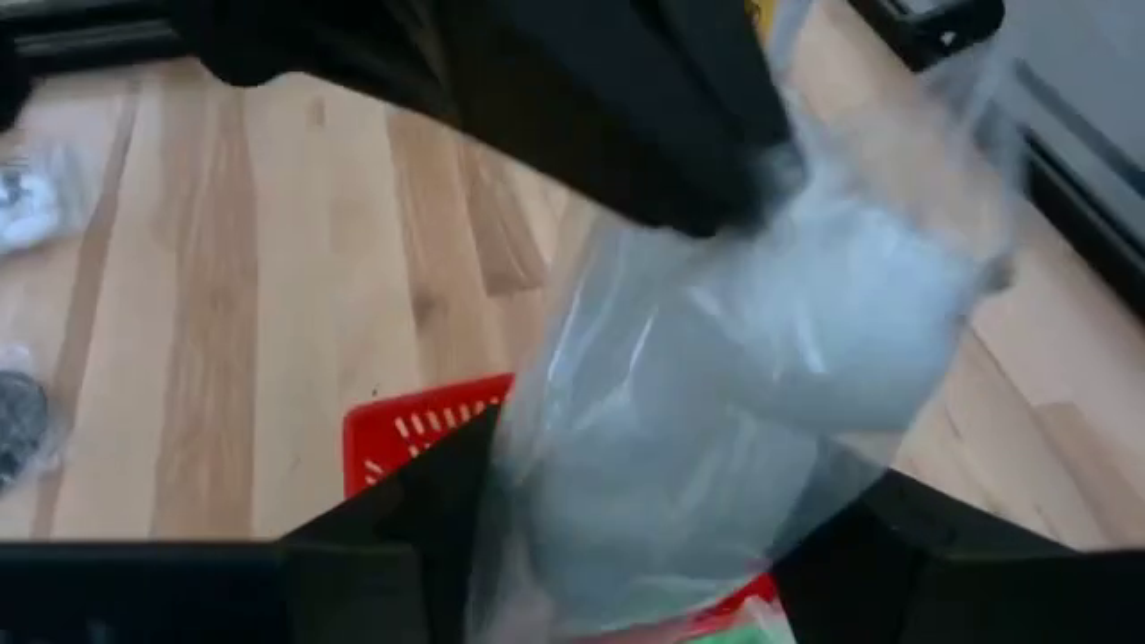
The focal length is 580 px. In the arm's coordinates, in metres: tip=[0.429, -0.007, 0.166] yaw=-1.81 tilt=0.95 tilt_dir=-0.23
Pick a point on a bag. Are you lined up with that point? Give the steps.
Bag: at (748, 351)
Where the gripper would land if lowered straight down: (628, 423)
Gap right in the image ≈ 0.007 m
Gap up in the image ≈ -0.017 m, ignoring height (the point only appears above the landing spot because of the viewpoint)
Image right, in the arm's axes = (cos(yaw), sin(yaw)) = (cos(-1.81), sin(-1.81)) = (-0.237, -0.972)
Image up, in the arm's axes = (-sin(yaw), cos(yaw)) = (0.972, -0.237)
Move = gap right × image right + gap up × image up = 0.007 × (-0.237, -0.972) + (-0.017) × (0.972, -0.237) = (-0.018, -0.003) m
Target = tip + move = (0.429, -0.007) + (-0.018, -0.003) = (0.411, -0.010) m
Distance to move = √((-0.018)² + (-0.003)²) = 0.018 m
Lined up (within 0.02 m)? 0.018 < 0.02, so yes
